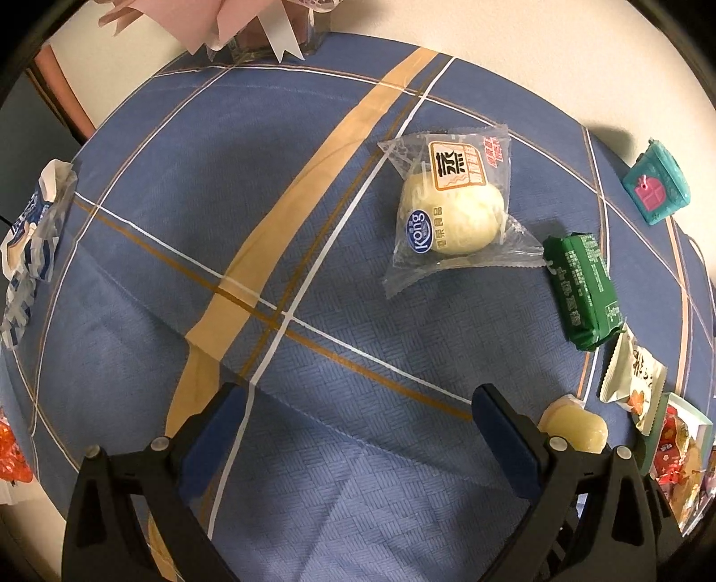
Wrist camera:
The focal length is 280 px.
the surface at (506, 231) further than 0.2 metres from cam no
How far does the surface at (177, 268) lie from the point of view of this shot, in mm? It's about 144 millimetres away.
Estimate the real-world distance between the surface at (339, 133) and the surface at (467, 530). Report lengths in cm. Around 27.6 centimetres.
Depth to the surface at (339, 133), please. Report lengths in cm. I'd estimate 17.3 centimetres.
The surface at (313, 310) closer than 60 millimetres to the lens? no
